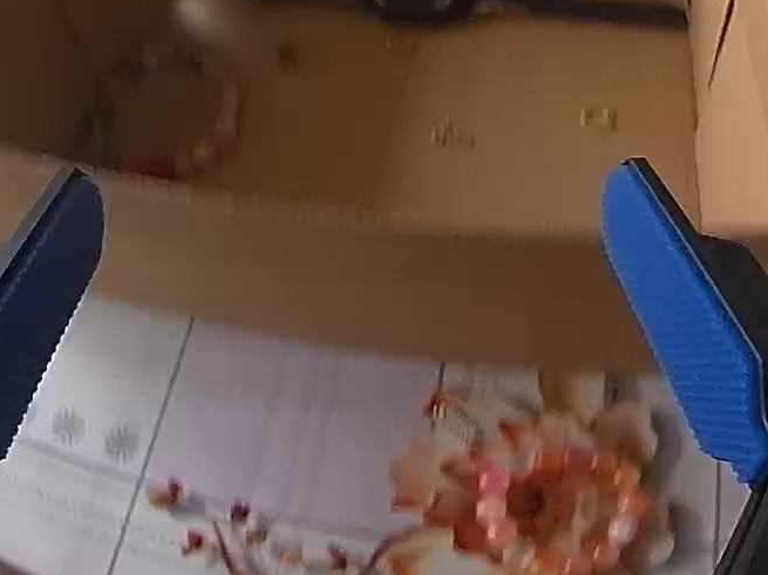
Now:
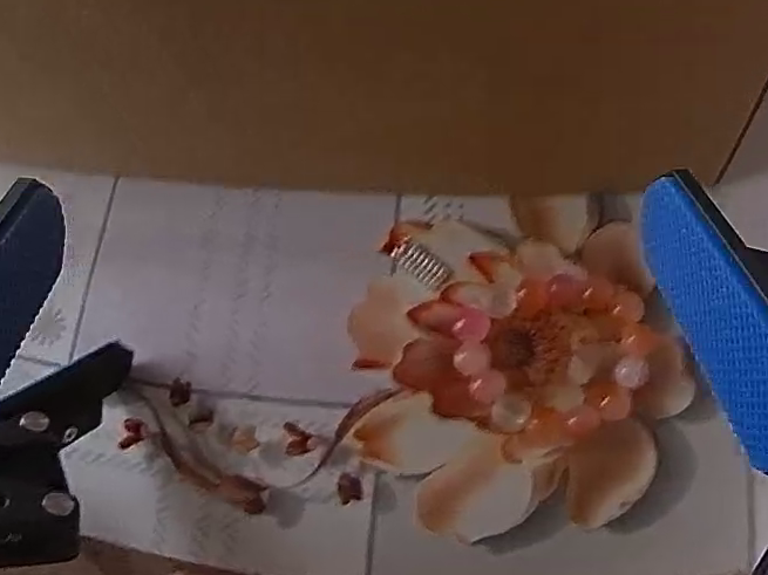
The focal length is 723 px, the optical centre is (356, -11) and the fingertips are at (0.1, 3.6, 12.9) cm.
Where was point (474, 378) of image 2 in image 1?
[492, 522]
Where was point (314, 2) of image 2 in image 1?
[384, 252]
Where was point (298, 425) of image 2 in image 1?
[339, 549]
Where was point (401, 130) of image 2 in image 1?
[449, 326]
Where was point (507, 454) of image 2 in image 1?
out of view
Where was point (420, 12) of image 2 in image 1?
[471, 266]
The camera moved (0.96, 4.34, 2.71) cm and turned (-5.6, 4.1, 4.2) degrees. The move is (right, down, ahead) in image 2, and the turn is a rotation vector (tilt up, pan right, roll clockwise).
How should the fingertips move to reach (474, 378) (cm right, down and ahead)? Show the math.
In image 1: (492, 522)
Lens distortion: too large to triangulate
Estimated depth ≈ 16.5 cm
Right of the camera ≈ 3.0 cm
Down from the camera ≈ 10.0 cm
From the fingertips = (right, down, depth) - fingertips = (3.0, 10.0, 16.5) - (0.1, 3.6, 12.9) = (2.9, 6.4, 3.6) cm
If I closed now, would that point be between the fingertips? no
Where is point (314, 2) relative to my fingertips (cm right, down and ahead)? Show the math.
In image 1: (384, 252)
Lens distortion: too large to triangulate
Estimated depth ≈ 14.2 cm
Right of the camera = (x - centre x) · depth / focal length = (314 - 356) · 14.2 / 723 = -0.8 cm
Down from the camera = (y - centre y) · depth / focal length = (2 - (-11)) · 14.2 / 723 = 0.3 cm
From the fingertips = (right, down, depth) - fingertips = (-0.8, 0.3, 14.2) - (0.1, 3.6, 12.9) = (-0.9, -3.3, 1.3) cm
If I closed now, would that point be between the fingertips? no
